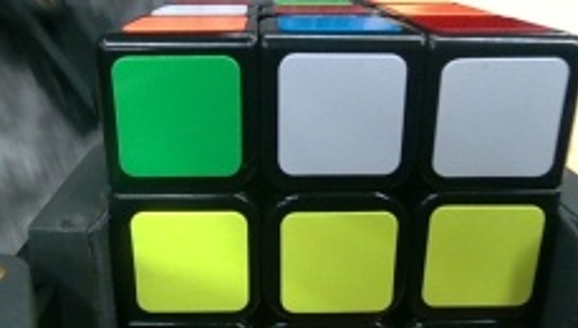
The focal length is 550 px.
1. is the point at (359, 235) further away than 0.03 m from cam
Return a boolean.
True
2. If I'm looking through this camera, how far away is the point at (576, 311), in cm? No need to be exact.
7 cm, roughly.
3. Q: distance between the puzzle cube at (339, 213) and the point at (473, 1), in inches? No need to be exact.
Best guess: 16 in.
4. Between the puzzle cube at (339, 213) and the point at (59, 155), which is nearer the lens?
Should be the puzzle cube at (339, 213).
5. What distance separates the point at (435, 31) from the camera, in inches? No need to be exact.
I'd estimate 3 in.
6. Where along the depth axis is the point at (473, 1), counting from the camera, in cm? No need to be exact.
Looks like 44 cm.
